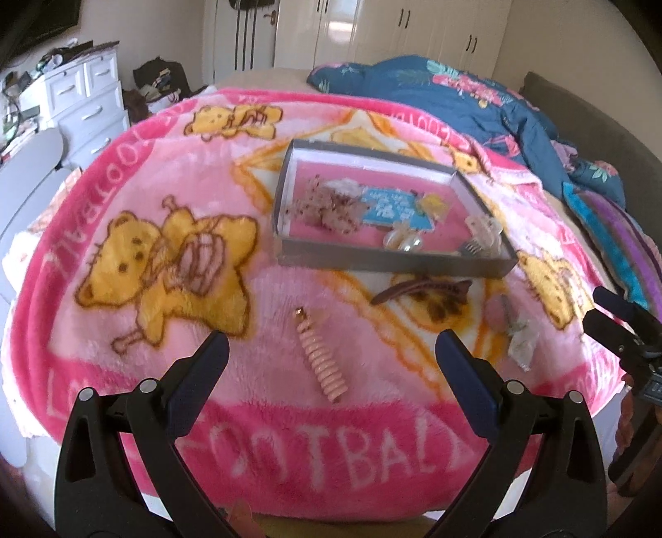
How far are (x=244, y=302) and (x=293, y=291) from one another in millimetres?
46

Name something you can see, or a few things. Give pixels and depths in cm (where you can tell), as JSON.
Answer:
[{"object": "clear earring packet", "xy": [520, 346]}, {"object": "pink flower clip", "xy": [503, 315], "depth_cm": 20.9}, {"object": "grey shallow box", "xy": [385, 262], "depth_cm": 25.0}, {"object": "pink blanket", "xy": [166, 199], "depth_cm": 28.2}, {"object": "pink spiral hair tie", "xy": [323, 361]}]

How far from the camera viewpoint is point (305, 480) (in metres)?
0.122

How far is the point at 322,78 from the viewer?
77.1 cm

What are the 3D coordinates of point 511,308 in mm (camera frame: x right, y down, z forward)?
(188, 46, 214)

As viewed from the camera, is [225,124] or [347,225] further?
[225,124]

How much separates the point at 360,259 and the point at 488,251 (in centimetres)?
18.2

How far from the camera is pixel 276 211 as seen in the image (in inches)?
9.85

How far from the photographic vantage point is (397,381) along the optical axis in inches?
7.21

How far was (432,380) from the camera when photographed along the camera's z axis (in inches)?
7.38

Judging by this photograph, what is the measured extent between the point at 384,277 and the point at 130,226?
1.017 feet

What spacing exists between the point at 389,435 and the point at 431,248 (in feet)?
0.730

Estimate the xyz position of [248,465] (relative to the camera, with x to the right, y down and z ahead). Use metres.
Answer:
(-0.054, 0.133, 0.122)

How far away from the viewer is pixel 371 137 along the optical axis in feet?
1.662

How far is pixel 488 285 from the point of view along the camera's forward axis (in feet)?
0.914

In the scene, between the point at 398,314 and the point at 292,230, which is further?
the point at 292,230

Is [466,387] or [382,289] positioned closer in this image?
[466,387]

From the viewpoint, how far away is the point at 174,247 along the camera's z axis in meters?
0.239
